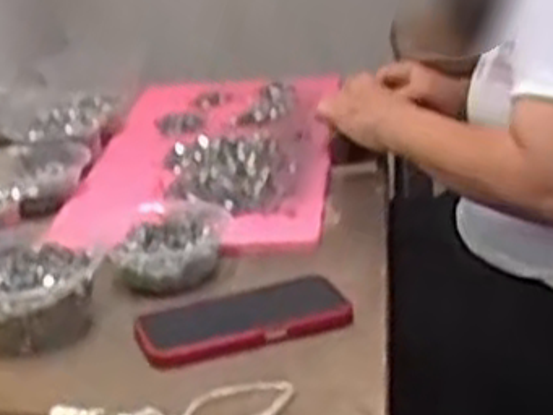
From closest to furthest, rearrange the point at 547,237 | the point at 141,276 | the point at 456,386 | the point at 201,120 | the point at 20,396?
the point at 20,396 → the point at 141,276 → the point at 547,237 → the point at 456,386 → the point at 201,120

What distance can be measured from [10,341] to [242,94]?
27.81 inches

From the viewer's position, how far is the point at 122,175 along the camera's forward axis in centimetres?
124.9

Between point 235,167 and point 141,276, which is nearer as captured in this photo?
point 141,276

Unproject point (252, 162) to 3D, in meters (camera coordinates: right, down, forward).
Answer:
(-0.027, -0.050, 1.245)

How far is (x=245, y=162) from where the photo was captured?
1239mm

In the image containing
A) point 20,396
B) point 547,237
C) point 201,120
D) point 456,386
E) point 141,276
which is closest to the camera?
point 20,396

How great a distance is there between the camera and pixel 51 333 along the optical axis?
896 millimetres

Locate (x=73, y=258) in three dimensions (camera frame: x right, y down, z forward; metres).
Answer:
(-0.170, 0.043, 0.947)

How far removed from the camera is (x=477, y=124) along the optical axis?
1.251 m

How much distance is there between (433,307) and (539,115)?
252 millimetres

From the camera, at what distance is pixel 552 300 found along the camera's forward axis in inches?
48.53

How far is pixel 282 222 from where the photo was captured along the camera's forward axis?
3.538 feet

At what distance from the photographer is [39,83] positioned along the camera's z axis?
161.1 cm

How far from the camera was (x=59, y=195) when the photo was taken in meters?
1.212

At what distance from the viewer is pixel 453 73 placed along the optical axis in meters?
1.432

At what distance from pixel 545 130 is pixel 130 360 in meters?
0.517

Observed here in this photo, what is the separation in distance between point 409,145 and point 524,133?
0.424ft

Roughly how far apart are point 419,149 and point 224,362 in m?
0.454

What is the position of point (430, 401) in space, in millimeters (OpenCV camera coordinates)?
(178, 223, 1295)

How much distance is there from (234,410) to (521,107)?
1.653 ft

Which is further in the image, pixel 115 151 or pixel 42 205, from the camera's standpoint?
pixel 115 151

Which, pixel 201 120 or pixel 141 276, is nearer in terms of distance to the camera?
pixel 141 276
